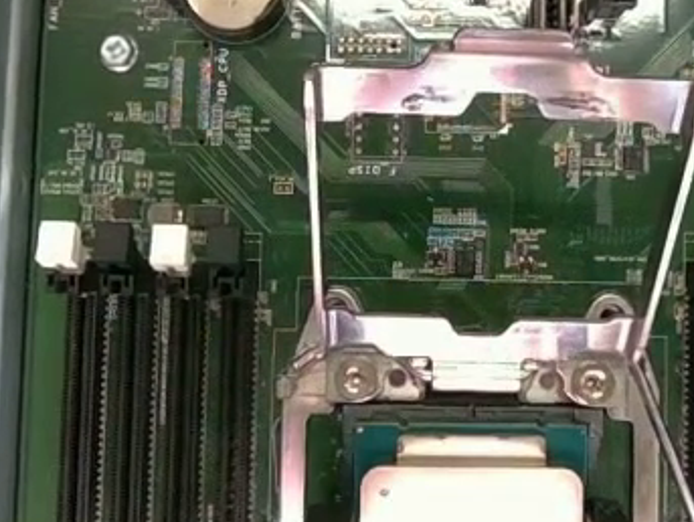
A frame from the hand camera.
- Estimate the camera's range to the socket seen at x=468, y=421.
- 0.156 meters
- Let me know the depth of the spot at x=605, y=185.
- 0.161 meters
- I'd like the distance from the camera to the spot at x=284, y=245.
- 0.165 meters
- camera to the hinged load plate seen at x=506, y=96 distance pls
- 0.162 meters
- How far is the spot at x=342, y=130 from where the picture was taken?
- 0.164 meters
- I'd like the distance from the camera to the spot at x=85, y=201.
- 0.168 meters
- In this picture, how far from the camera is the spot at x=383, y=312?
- 0.164 meters
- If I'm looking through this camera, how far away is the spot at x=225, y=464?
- 0.164 meters
